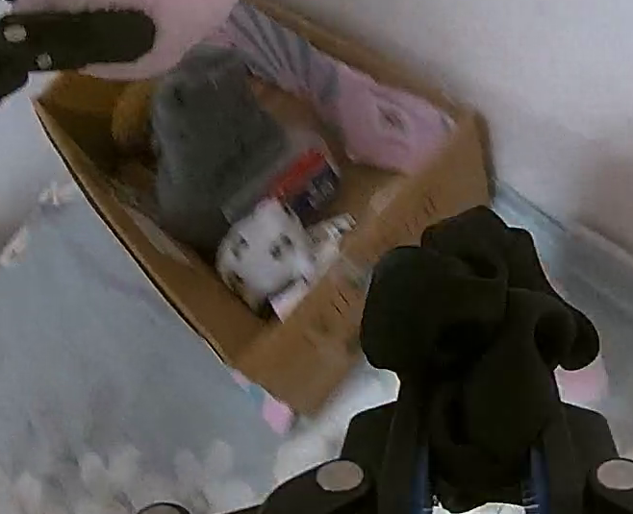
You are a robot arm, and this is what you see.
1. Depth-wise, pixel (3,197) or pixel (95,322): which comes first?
pixel (95,322)
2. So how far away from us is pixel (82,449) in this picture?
roughly 14.4 in
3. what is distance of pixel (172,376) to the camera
roughly 14.5 in
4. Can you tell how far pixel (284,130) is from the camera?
roughly 14.2 in
